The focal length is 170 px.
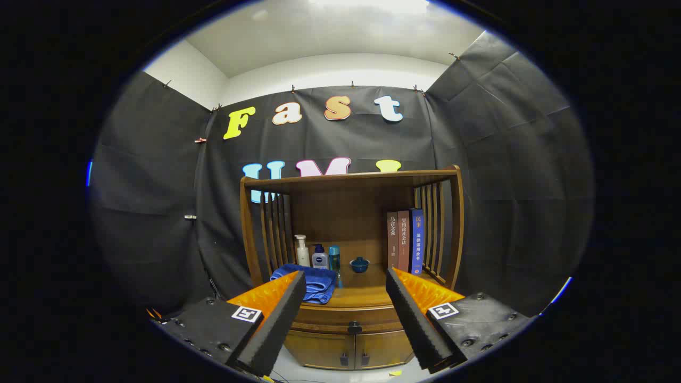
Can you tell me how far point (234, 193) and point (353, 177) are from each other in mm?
1097

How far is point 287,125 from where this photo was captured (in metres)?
1.159

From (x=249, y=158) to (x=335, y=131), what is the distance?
675 mm

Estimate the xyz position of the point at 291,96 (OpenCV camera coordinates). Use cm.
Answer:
(-45.1, -100.1, 119.0)

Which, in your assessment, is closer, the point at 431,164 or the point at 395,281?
the point at 395,281

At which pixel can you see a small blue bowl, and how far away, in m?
(359, 264), 0.616 m

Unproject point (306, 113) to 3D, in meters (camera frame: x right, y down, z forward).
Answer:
(-0.291, -0.745, 1.164)

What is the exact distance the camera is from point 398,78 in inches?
48.61

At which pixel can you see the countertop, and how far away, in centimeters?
[362, 295], 43.0 centimeters

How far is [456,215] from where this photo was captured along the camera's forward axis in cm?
37.2

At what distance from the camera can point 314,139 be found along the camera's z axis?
1149 millimetres

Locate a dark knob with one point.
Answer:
[355, 327]

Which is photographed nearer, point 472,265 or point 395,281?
point 395,281

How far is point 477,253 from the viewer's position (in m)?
0.767

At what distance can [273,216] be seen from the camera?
1.998 ft

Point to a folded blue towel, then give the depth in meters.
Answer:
[311, 282], 0.434 meters

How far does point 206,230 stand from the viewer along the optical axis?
1.044 metres

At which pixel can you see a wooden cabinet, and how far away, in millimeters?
[351,213], 764 millimeters

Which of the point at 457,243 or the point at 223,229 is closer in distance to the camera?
the point at 457,243

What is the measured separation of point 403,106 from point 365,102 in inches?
12.45

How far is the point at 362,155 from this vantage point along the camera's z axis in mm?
1141

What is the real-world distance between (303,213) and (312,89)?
1227mm
